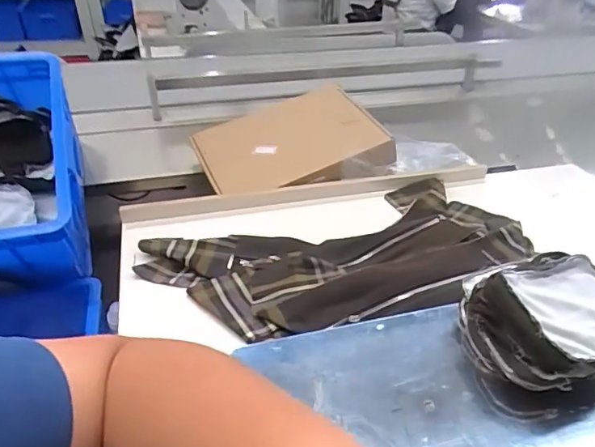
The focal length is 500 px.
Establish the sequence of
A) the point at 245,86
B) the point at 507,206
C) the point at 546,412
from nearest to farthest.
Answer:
1. the point at 546,412
2. the point at 507,206
3. the point at 245,86

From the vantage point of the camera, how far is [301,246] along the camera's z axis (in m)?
0.699

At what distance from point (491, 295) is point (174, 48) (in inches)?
50.89

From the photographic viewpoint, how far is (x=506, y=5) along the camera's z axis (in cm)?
254.3

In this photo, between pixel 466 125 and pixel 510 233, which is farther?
pixel 466 125

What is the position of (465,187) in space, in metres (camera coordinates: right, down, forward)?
(0.289, -0.062, 0.848)

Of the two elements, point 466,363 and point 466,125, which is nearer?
point 466,363

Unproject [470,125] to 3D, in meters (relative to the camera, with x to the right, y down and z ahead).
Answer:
(0.407, -0.228, 1.171)

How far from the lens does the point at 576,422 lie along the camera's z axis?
43.7 centimetres

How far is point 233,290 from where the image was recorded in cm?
61.6

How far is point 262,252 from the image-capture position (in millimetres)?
669

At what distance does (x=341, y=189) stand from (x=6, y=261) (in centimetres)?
51.6

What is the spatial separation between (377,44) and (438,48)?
20.3 centimetres

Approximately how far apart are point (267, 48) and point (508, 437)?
1.446 meters

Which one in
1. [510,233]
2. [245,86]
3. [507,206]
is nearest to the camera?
[510,233]

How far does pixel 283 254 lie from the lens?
0.671m

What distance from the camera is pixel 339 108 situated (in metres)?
1.044

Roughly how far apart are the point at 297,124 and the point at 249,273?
1.840ft

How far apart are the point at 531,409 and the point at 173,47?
137.8cm

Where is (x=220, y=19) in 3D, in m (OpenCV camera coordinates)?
(-0.278, -0.741, 1.924)

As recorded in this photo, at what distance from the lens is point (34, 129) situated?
0.935m

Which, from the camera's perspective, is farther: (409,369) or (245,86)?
(245,86)

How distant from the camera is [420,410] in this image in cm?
45.0
